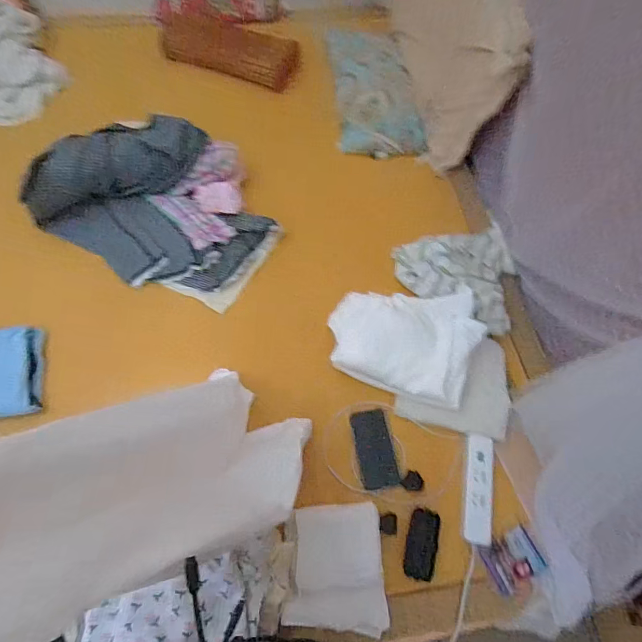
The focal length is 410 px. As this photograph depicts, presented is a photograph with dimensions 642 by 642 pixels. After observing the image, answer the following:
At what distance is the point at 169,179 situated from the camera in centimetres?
98.9

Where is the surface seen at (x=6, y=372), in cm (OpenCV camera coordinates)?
(-60.6, 9.8, 78.2)

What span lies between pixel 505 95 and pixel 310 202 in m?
0.496

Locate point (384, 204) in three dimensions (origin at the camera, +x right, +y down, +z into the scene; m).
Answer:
(0.170, -0.316, 1.095)

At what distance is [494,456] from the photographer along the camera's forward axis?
0.763m

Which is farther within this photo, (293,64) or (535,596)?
(293,64)

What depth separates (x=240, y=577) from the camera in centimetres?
60.3

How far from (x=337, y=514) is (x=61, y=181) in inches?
36.94

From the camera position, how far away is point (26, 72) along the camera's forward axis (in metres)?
1.147

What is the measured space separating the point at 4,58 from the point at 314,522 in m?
1.467

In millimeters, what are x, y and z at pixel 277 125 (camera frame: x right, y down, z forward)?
(-124, -555, 1150)

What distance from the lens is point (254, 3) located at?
132.2 centimetres

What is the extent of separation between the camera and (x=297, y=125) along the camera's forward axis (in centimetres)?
114.5

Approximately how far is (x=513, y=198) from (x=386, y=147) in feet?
1.273

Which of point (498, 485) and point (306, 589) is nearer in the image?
point (306, 589)

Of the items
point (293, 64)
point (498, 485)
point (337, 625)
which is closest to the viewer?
point (337, 625)

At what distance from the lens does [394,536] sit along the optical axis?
2.359 feet

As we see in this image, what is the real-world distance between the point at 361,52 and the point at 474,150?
50.8cm

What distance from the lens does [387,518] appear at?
733mm

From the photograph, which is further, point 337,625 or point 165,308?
point 165,308

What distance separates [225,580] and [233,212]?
0.749 metres

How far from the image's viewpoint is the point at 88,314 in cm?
88.6

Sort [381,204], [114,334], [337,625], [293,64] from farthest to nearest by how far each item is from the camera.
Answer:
[293,64]
[381,204]
[114,334]
[337,625]
